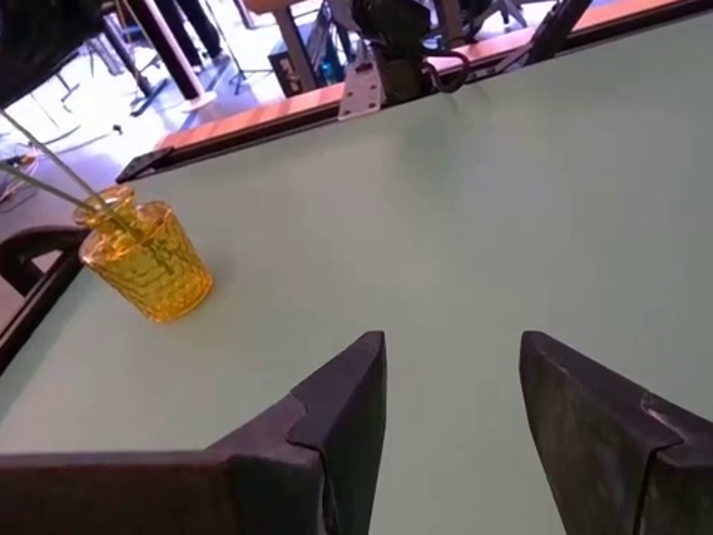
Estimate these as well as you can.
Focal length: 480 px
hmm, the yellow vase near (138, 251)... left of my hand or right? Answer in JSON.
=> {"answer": "left"}
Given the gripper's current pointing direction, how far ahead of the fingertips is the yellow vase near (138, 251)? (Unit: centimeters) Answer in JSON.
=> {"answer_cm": 23.3}
